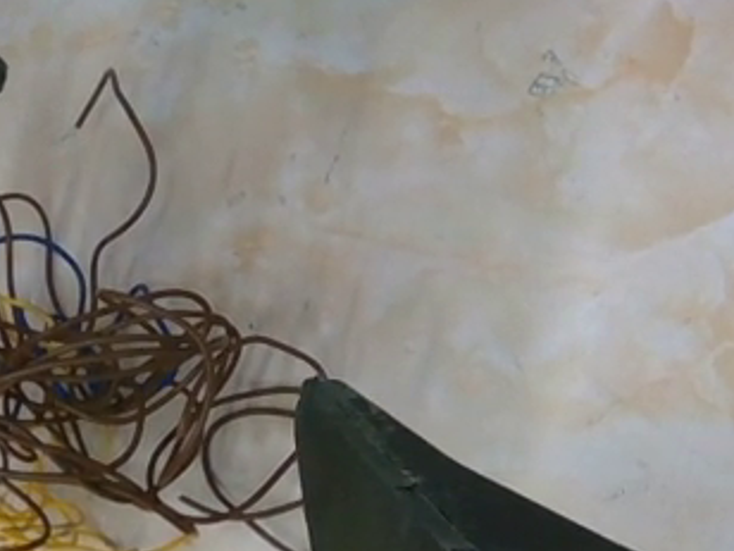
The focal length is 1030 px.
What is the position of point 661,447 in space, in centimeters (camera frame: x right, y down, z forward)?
(6.4, 3.9, 25.7)

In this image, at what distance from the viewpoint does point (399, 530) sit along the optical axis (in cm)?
10.1

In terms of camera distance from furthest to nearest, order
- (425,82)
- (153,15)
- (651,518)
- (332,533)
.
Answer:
1. (153,15)
2. (425,82)
3. (651,518)
4. (332,533)

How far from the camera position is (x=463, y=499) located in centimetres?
10.2

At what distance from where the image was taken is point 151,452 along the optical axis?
0.279 meters

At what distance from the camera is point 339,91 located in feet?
0.952

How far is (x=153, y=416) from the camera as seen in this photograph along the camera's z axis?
27.7cm

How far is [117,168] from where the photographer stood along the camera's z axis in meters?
0.303

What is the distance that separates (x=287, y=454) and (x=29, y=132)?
131 mm

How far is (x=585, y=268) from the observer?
0.267 meters

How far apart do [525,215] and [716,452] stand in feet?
0.225

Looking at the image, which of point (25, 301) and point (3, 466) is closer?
point (3, 466)

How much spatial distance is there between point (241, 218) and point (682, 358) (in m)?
0.116

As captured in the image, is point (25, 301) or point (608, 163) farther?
point (25, 301)

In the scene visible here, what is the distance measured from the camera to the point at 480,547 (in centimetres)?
8.9

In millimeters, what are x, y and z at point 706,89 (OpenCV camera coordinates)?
(78, -44, 267)

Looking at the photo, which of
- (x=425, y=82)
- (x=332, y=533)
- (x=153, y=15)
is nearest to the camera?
(x=332, y=533)

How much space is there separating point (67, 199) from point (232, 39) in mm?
69

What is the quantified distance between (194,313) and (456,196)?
7.5 centimetres

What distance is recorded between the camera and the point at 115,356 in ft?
0.852

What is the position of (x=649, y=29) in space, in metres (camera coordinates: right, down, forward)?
(0.067, -0.060, 0.273)

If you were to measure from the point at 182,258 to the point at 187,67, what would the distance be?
58 mm

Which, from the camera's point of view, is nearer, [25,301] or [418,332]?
[418,332]
